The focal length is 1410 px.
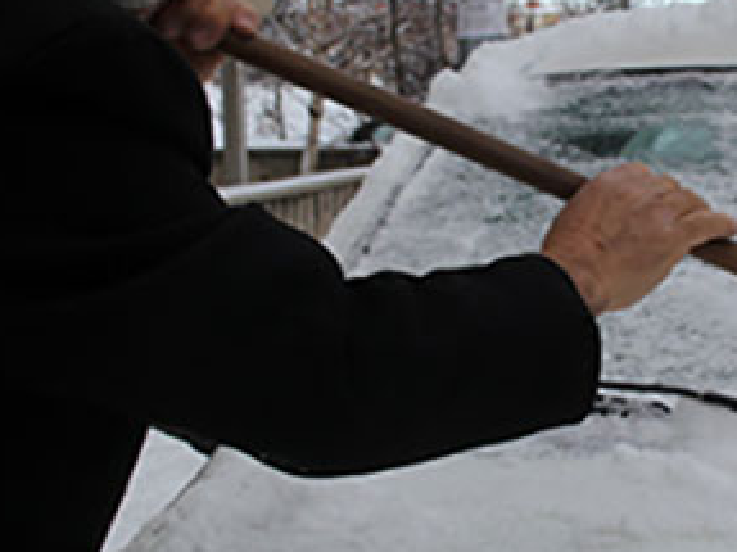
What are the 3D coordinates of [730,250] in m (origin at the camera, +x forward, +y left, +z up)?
(1.49, -0.39, 0.03)

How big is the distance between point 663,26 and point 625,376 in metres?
0.80

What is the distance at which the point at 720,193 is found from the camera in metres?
2.17

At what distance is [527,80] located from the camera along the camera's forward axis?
8.41 feet

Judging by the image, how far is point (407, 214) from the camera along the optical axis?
2.40 m

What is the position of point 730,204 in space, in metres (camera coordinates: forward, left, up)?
(2.15, -0.56, 0.11)

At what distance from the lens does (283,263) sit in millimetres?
1104

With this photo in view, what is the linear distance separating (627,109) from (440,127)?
31.5 inches

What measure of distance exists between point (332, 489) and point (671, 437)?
436mm

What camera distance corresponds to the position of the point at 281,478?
73.6 inches

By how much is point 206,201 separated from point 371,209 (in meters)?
1.28

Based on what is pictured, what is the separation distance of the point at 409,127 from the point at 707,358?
577mm

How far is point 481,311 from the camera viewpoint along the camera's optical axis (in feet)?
3.81

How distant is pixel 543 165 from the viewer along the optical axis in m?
1.62

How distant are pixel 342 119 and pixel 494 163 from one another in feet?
93.2

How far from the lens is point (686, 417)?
1858 mm

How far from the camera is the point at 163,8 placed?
5.91ft

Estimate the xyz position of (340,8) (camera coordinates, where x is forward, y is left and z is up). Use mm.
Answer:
(19387, 375, 3610)
